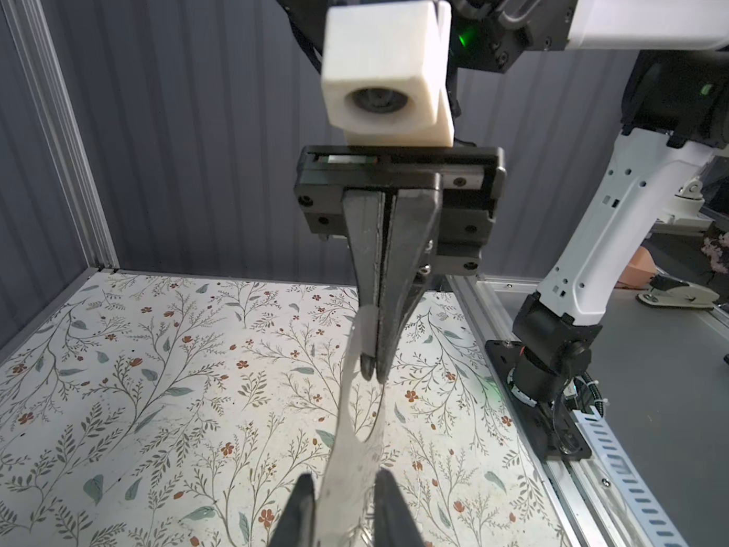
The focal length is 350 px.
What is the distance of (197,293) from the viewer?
2.068ft

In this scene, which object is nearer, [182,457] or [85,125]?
[182,457]

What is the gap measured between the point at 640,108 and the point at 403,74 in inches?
14.95

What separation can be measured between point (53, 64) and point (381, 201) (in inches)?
27.04

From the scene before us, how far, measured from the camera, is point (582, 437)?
1.548 feet

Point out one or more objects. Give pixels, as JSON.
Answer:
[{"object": "flat grey oval keyring", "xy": [343, 480]}]

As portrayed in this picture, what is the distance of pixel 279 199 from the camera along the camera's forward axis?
2.241ft

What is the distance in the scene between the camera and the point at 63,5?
0.516 m

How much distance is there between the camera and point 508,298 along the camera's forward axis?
2.463ft

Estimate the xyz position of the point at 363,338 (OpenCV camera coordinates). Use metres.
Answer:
(-0.001, 0.027, 0.152)

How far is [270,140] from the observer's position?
0.629 m

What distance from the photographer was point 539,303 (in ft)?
1.516

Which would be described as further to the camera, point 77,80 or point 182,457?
point 77,80

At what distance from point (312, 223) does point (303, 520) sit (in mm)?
158

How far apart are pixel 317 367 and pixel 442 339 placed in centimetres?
22.3

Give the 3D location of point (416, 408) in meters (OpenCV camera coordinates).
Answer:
(0.069, 0.175, 0.484)

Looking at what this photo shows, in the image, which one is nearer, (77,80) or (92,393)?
(92,393)

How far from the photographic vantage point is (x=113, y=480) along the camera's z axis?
1.156 ft
